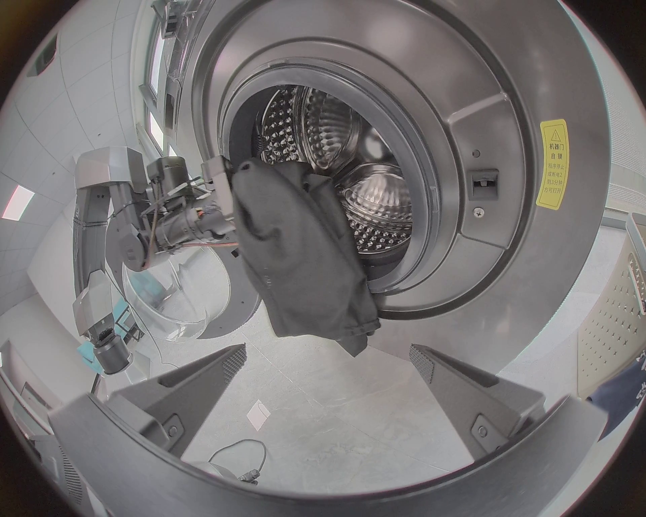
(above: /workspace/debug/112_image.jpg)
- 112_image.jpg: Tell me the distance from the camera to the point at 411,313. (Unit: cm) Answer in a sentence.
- The z-distance from the camera to the point at 411,313 is 24.2 centimeters.
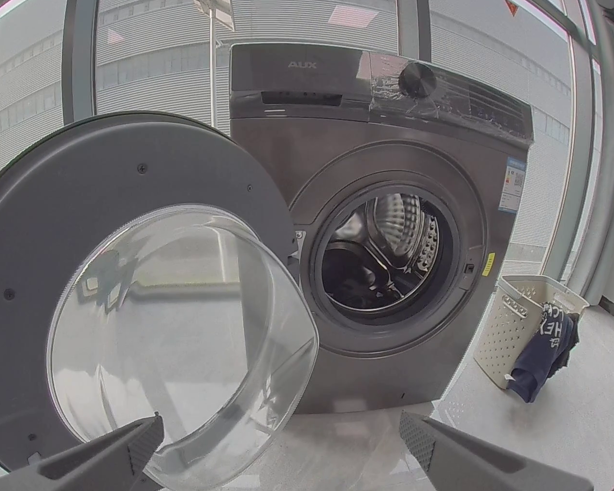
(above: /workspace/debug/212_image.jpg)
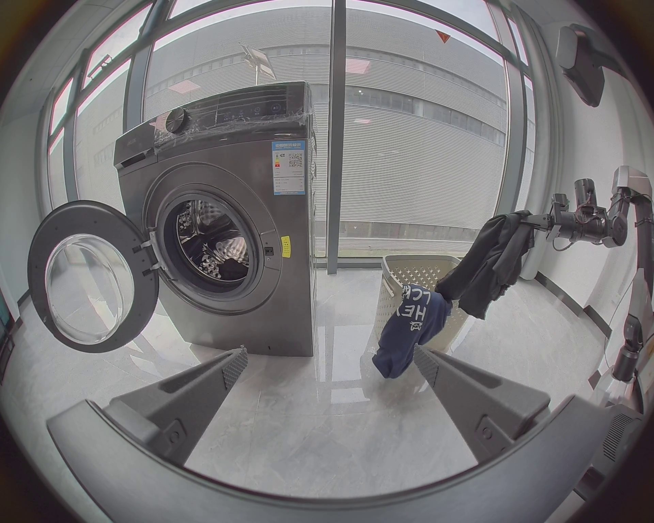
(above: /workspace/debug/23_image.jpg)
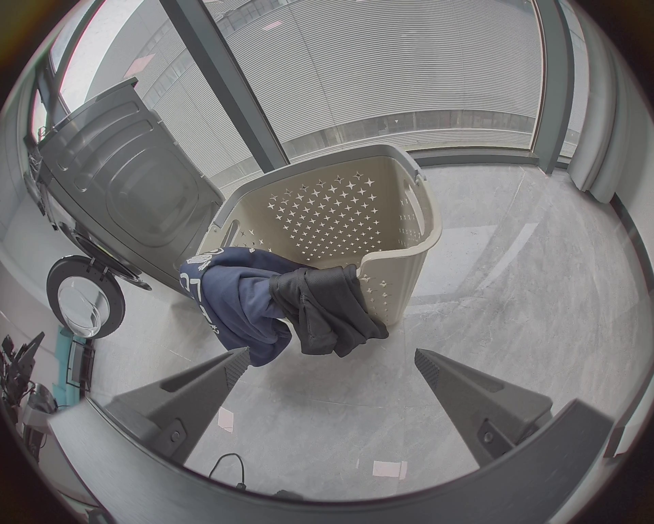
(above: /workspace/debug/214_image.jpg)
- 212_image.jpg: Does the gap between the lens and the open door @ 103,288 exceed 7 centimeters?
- yep
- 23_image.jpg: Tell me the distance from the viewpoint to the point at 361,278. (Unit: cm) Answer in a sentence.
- Seen from the camera, the point at 361,278 lies at a depth of 117.4 centimeters.
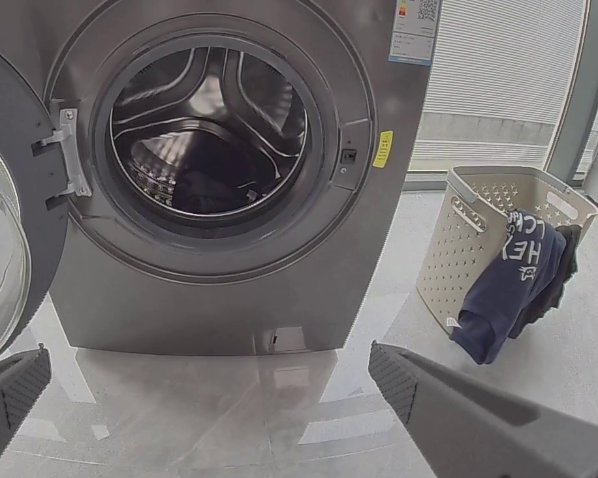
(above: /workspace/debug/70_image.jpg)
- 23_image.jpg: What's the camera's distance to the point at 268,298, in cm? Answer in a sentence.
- The distance from the camera to the point at 268,298 is 49.4 centimeters.
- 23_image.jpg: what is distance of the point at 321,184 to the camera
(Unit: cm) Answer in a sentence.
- The distance between the lens and the point at 321,184 is 103.1 centimeters.
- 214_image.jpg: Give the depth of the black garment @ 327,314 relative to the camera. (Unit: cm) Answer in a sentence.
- The black garment @ 327,314 has a depth from the camera of 22.4 centimeters.
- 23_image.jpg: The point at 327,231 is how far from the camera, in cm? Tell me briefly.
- The camera depth at the point at 327,231 is 108.1 centimeters.
